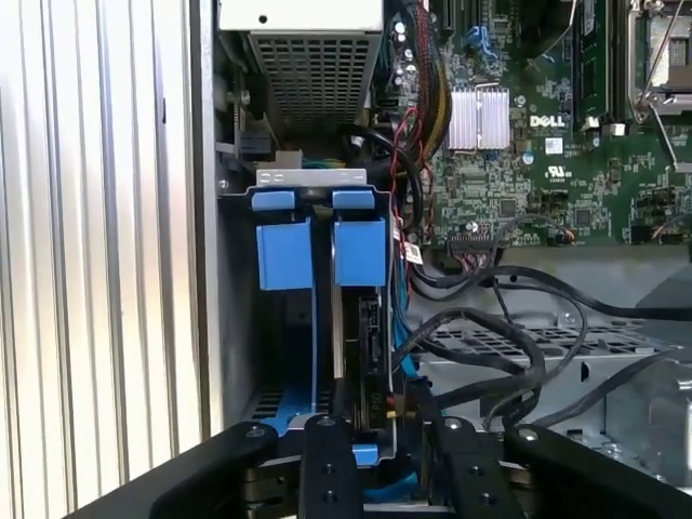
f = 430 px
what's the real distance the spot at pixel x=223, y=325 to the spot at pixel x=215, y=394
Tell me briefly.
Somewhere around 26 mm.
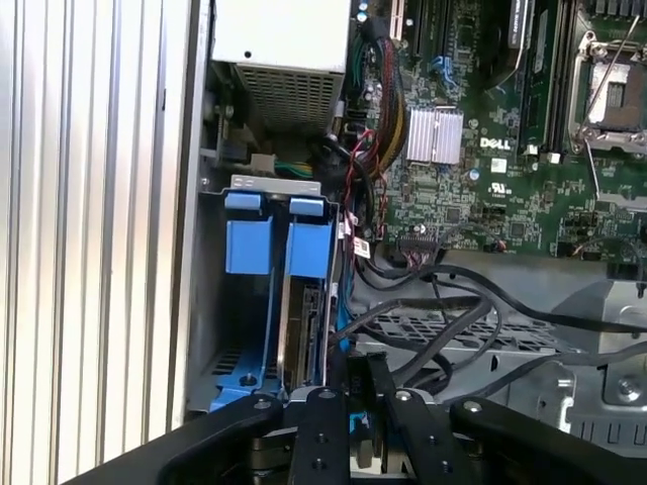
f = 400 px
what's the real distance the spot at pixel x=32, y=194 to the disk @ x=304, y=323
Tell me briefly.
Somewhere around 279 mm.
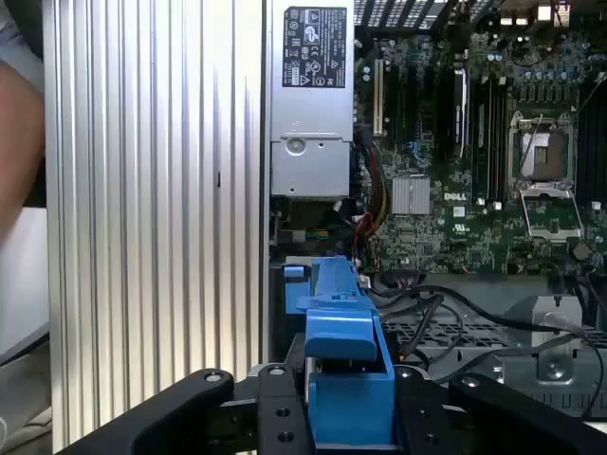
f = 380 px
what's the real distance the blue carrier @ x=341, y=350 to the spot at pixel x=453, y=399
Tell me briefly.
Somewhere around 35 mm.
